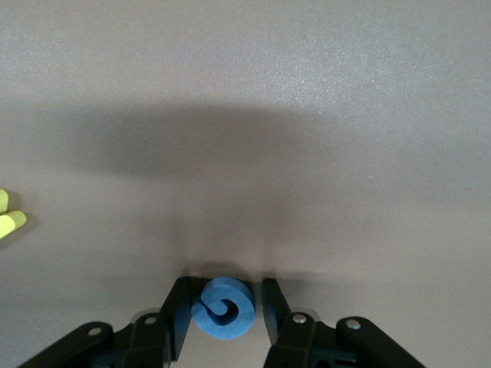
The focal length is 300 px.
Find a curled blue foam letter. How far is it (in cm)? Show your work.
Position in the image: (223, 307)
Edge pixels: (208, 334), (243, 283)
Size in pixels = sqrt((243 - 208)^2 + (334 - 283)^2) = 62 px
Actual size: about 3.2 cm
Distance = focal length * actual size / size in pixels = 300 * 3.2 / 62 = 15.5 cm
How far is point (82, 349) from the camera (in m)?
0.097
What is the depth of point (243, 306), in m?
0.147
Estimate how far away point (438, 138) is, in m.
0.130
